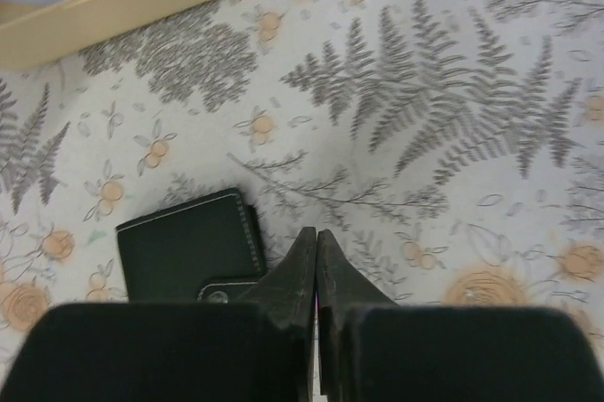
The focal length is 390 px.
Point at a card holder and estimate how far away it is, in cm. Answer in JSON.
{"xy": [189, 246], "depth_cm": 19.7}
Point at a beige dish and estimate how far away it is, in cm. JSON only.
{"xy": [122, 4], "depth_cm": 19.7}
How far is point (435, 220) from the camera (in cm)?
20.5
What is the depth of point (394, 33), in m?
0.214
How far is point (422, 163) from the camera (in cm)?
20.8
